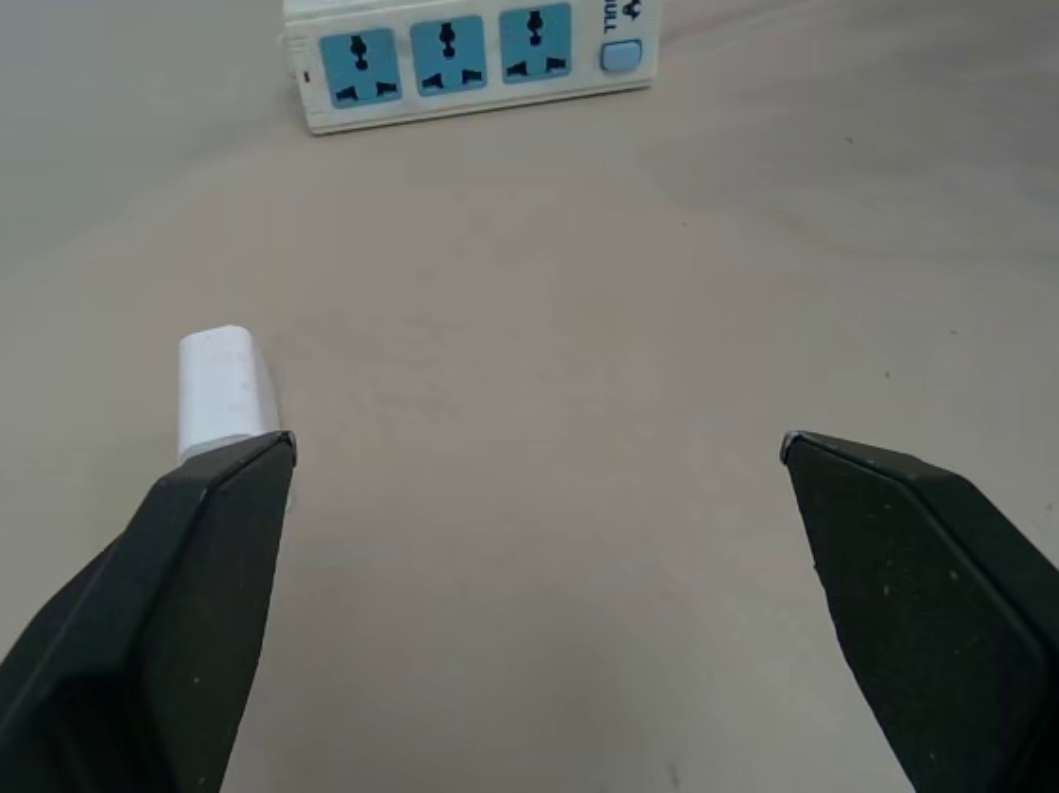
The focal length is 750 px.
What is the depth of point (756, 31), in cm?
37.9
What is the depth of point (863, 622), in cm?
8.4
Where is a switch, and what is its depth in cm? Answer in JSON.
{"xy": [620, 55], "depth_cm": 34.4}
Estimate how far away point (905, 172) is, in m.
0.299
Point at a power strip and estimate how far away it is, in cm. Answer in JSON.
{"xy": [469, 40], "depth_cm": 33.1}
